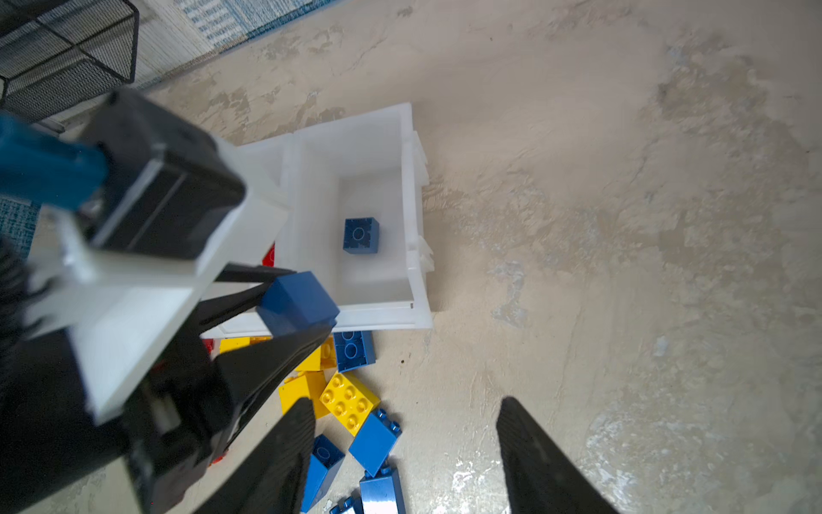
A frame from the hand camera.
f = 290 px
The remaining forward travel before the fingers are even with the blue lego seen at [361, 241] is 0.213 m.
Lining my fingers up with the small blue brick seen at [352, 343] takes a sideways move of 0.054 m to the left.
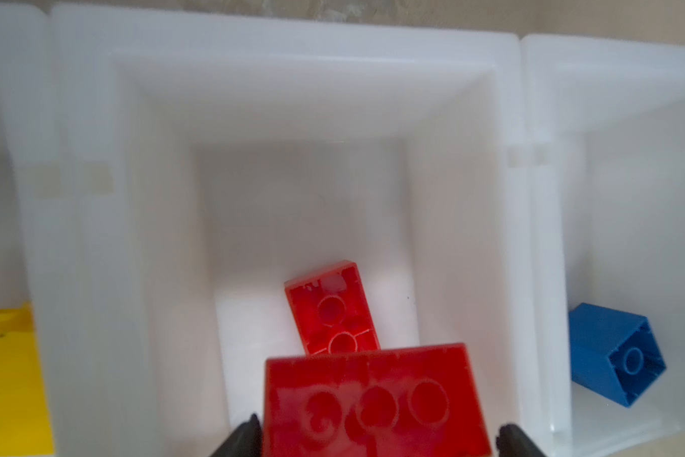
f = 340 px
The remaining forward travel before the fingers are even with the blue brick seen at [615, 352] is 0.073 m.
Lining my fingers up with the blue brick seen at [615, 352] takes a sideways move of 0.120 m to the right.
